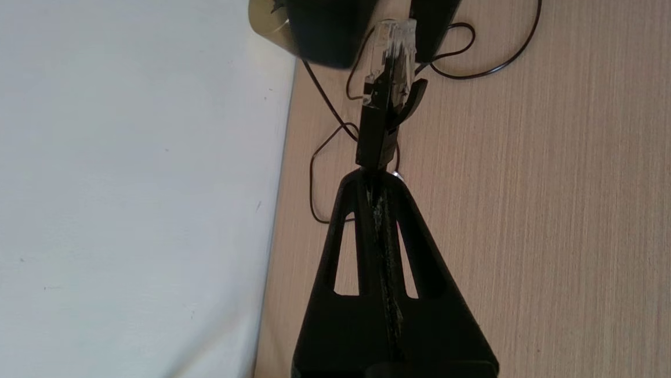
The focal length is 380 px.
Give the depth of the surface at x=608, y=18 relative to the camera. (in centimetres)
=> 35.8 centimetres from the camera.
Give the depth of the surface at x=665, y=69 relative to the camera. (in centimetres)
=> 32.2 centimetres from the camera.
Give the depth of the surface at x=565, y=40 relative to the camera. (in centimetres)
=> 37.9 centimetres from the camera.
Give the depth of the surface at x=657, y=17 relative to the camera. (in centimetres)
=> 33.3 centimetres from the camera.
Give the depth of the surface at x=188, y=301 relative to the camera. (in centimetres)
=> 50.8 centimetres from the camera.
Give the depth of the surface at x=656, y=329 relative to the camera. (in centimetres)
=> 29.5 centimetres from the camera.
